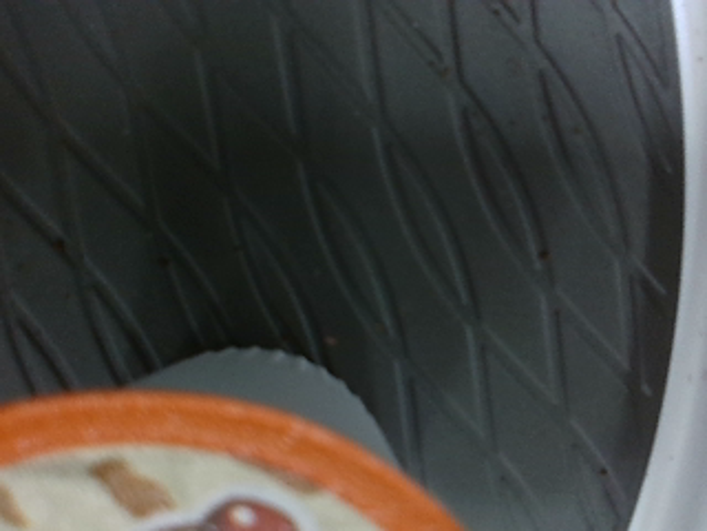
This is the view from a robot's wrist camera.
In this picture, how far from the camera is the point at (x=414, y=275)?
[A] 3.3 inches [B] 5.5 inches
[A]
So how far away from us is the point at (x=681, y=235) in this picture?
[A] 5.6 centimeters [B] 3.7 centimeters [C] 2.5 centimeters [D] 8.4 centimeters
[D]
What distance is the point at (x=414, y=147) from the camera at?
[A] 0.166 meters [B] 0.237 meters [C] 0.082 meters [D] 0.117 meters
[C]
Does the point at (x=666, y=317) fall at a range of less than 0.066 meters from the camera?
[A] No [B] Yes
[A]
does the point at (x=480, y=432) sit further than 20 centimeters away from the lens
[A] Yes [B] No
[B]
